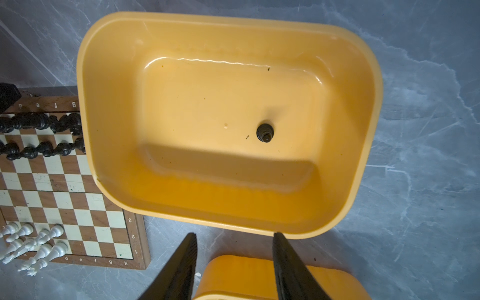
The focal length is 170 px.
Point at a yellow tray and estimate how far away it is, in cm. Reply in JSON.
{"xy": [184, 80], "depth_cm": 19.4}
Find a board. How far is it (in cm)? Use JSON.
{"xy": [50, 194], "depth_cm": 24.0}
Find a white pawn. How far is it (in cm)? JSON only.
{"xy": [59, 250], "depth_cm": 25.2}
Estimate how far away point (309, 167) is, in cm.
20.1
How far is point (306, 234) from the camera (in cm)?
15.3
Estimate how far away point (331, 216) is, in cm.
15.0
